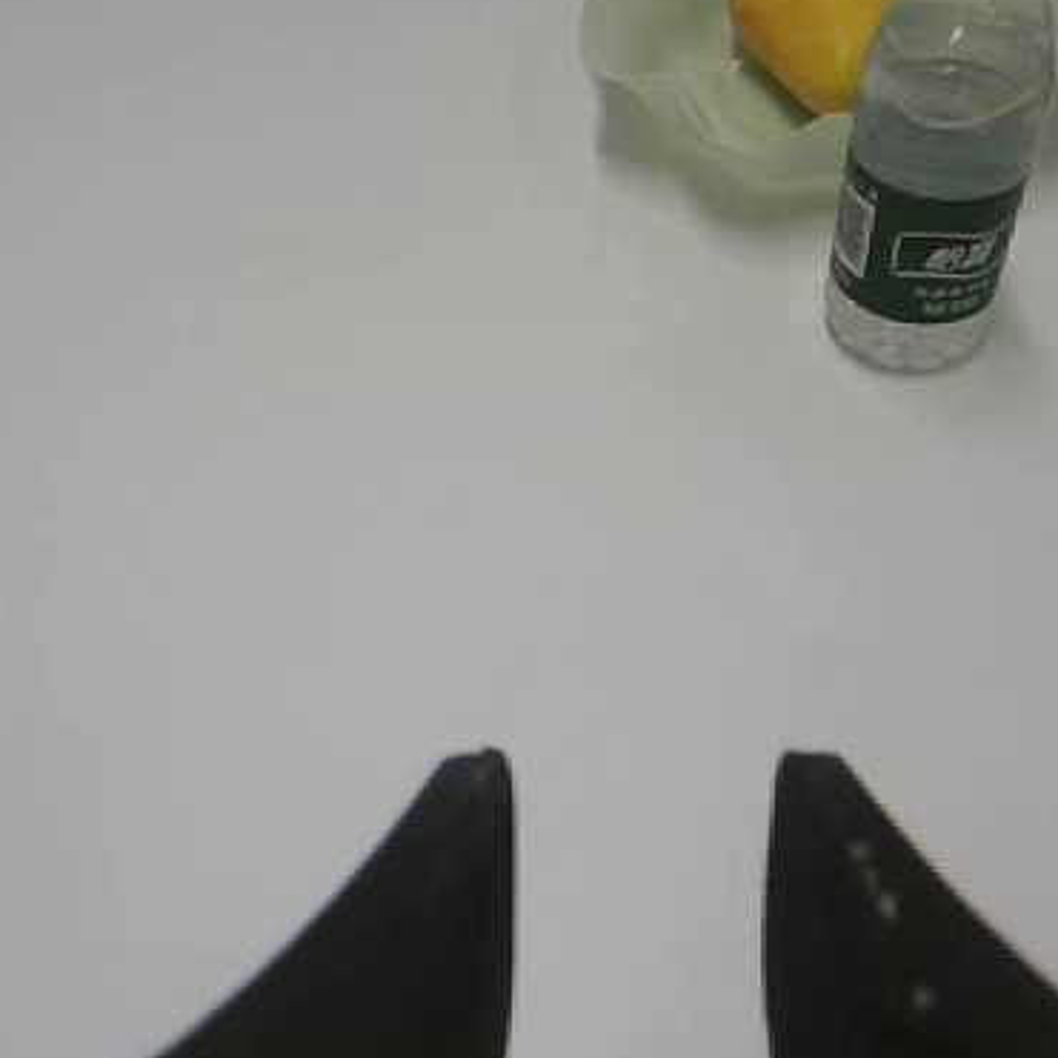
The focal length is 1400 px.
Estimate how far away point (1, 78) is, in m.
0.62
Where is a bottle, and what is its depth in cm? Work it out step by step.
Pixel: (959, 78)
Edge pixels: (865, 80), (1043, 125)
Size in pixels = sqrt((1043 - 865)^2 + (125 - 80)^2) = 184 px
Physical size: about 5.5 cm
Depth = focal length * physical size / size in pixels = 1400 * 5.5 / 184 = 41.8 cm
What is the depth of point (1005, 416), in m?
0.48
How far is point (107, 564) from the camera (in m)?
0.44
